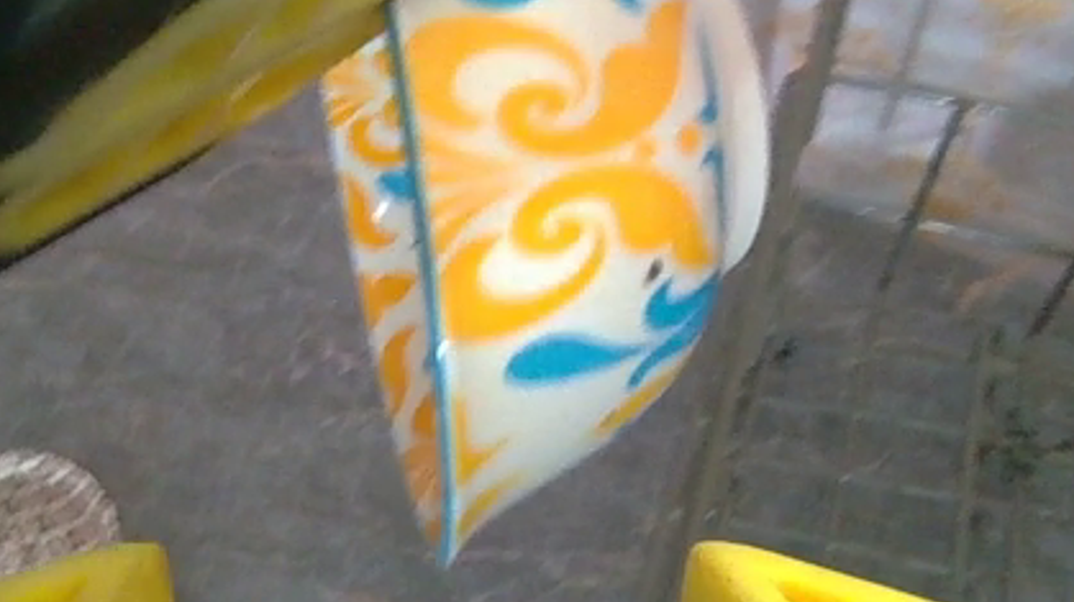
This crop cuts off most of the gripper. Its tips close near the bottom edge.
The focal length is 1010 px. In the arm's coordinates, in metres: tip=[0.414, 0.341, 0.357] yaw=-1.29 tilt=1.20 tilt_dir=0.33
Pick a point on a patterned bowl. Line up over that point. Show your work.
Patterned bowl: at (549, 134)
Where the gripper would land: below the image
Offset right in the image ≈ 0.015 m
Offset up in the image ≈ 0.049 m
Image right, in the arm's axes = (cos(yaw), sin(yaw)) = (cos(-1.29), sin(-1.29)) = (0.277, -0.961)
Image up, in the arm's axes = (-sin(yaw), cos(yaw)) = (0.961, 0.277)
Move = offset right * image right + offset up * image up = 0.015 * (0.277, -0.961) + 0.049 * (0.961, 0.277) = (0.051, -0.001) m
Goal = tip + move = (0.414, 0.341) + (0.051, -0.001) = (0.465, 0.340) m
Length of the move = sqrt(0.051^2 + (-0.001)^2) = 0.051 m
Lined up to begin with (within 0.02 m)? 0.051 >= 0.02, so no
